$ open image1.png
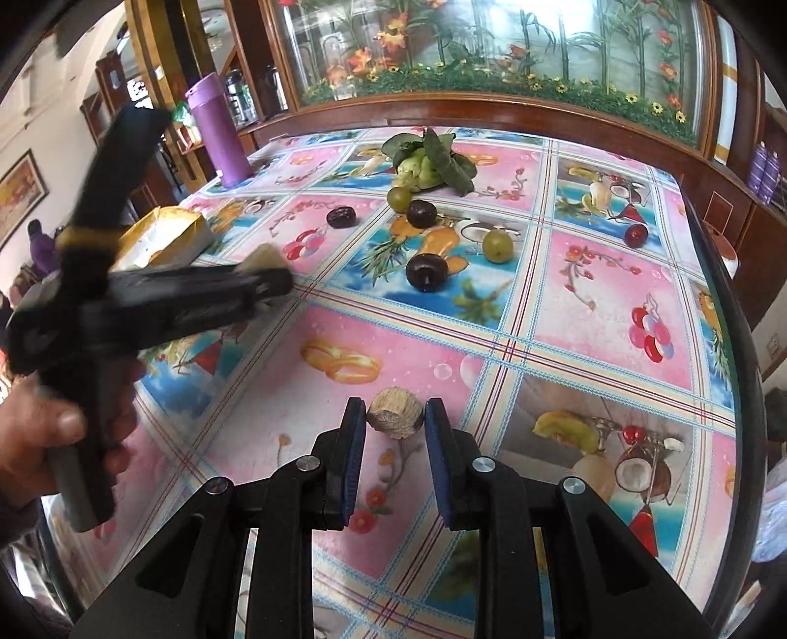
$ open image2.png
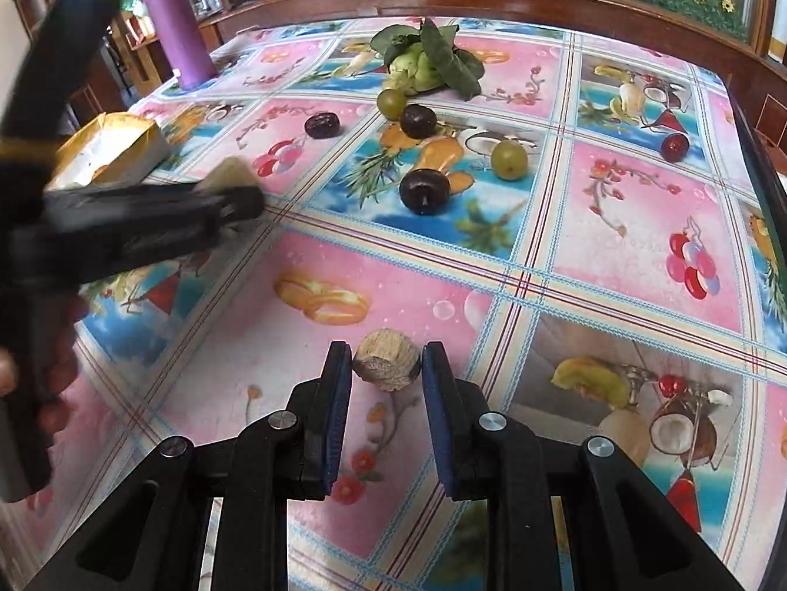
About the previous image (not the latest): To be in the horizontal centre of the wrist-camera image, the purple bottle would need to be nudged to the right.
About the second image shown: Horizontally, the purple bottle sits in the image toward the left.
